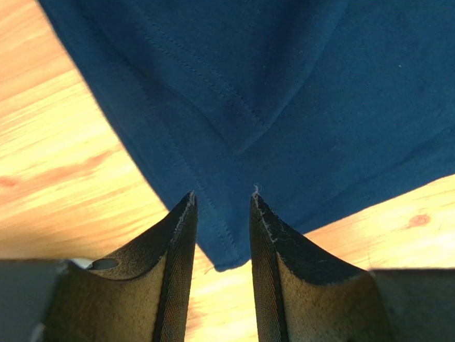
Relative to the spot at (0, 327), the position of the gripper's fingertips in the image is higher.
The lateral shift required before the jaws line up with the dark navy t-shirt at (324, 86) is 5cm to the right.
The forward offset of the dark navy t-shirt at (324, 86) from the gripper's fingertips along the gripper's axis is 7cm.
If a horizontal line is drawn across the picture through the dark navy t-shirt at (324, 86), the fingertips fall below it.
